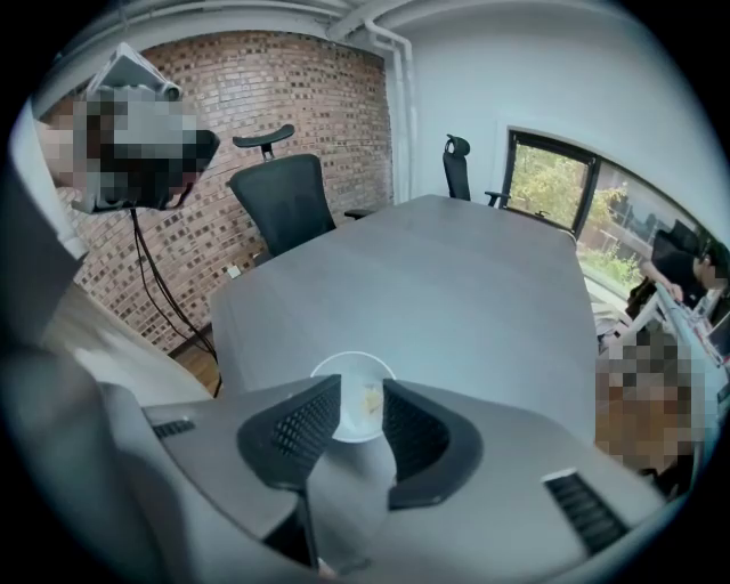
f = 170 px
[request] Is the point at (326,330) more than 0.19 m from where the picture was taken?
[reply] yes
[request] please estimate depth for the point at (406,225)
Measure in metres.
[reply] Estimated at 0.555 m.
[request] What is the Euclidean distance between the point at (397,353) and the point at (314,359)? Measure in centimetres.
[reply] Best guess: 11.1 cm.
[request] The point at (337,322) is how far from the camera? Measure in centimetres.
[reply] I'd estimate 26.5 cm.
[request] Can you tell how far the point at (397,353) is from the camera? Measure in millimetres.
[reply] I'd say 212 mm.
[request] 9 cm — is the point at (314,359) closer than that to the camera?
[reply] no
